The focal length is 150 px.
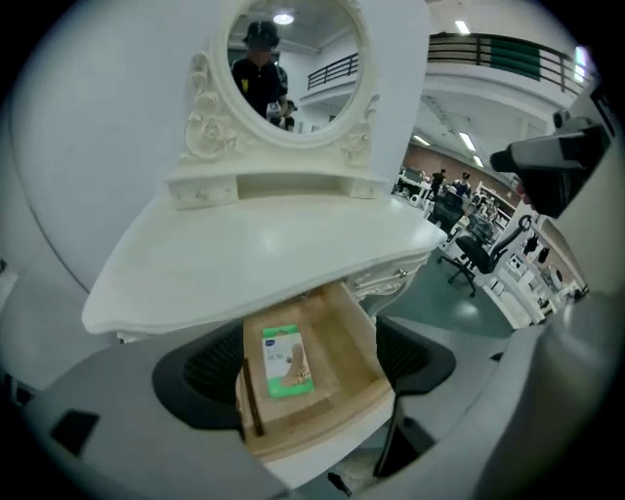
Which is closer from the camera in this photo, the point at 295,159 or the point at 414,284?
the point at 295,159

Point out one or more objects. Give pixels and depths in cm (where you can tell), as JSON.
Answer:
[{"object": "thin dark strip", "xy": [251, 398]}, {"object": "desk drawer", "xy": [342, 345], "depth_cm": 27.6}, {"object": "small packet", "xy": [286, 359], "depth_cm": 24.1}, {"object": "white dressing table", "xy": [255, 263], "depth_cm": 25.2}]

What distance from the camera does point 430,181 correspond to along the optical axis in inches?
181.36

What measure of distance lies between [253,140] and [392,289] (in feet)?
2.220

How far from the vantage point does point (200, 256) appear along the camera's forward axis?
237 millimetres

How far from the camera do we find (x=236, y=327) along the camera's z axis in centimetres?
9.7

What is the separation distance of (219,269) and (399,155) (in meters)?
0.967

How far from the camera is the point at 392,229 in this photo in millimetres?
429

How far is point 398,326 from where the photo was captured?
8.9 centimetres

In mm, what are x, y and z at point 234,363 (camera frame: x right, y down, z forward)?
(-58, 88, 88)

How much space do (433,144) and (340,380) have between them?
22.562ft

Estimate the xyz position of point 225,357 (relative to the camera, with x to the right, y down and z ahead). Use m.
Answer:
(-0.060, 0.076, 0.079)

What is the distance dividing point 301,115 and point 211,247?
0.484 metres

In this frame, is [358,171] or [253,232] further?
[358,171]

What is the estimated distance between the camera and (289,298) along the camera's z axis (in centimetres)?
23.0

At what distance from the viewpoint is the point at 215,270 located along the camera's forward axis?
224mm

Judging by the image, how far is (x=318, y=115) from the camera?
0.414m

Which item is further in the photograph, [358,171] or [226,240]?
[358,171]
